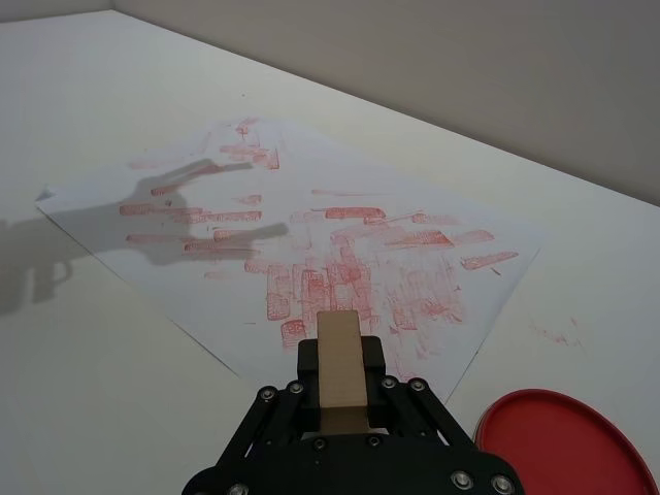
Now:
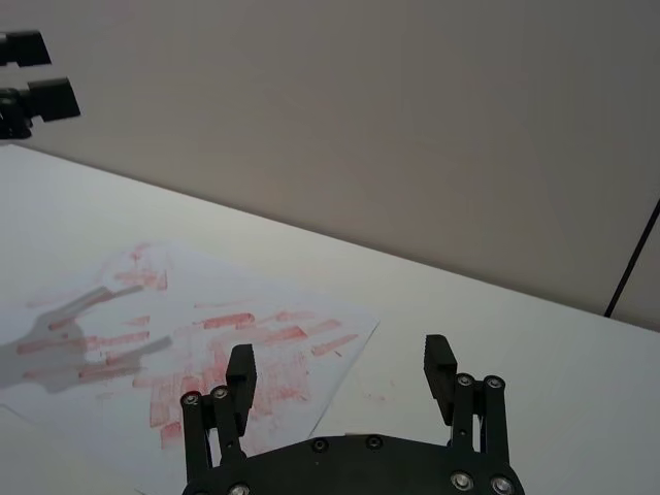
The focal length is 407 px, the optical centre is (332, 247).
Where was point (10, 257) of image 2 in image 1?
[111, 117]
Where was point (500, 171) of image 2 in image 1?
out of view
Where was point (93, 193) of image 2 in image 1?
[194, 63]
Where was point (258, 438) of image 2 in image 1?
[402, 359]
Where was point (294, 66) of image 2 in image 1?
out of view
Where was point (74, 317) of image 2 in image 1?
[178, 185]
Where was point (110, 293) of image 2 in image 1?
[216, 166]
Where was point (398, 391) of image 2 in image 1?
[581, 331]
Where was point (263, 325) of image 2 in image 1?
[396, 224]
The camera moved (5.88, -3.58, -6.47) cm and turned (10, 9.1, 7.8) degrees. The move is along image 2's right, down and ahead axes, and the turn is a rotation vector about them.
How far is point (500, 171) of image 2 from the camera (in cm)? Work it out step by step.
In image 1: out of view, so can't triangulate
Depth: about 38.2 cm
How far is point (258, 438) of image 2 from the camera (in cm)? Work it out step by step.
In image 1: (402, 359)
Lens distortion: small
With the camera's turn undone = (402, 359) rotated by (-10, -9.1, -7.8) degrees = (359, 430)
Disparity in x = 359 - 258 = 101 px
Pixels from centre = 359 - 332 = 27 px
Depth = (focal length * move right - pixels from centre * move ahead) / disparity = (407 * 5.88 - 27 * (-6.47)) / 101 = (2393.16 - (-174.69)) / 101 = 2567.85 / 101 = 25.4 cm
